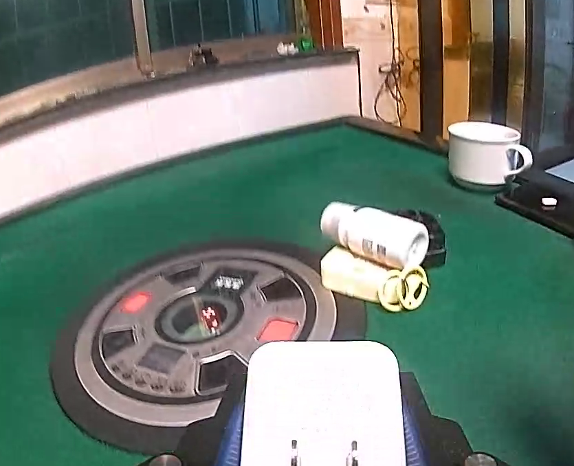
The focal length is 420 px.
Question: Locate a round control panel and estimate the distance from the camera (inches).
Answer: column 205, row 333, 10.9 in

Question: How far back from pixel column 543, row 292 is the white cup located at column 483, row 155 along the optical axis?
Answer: approximately 5.8 in

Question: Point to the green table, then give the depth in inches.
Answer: column 480, row 346, 9.3 in

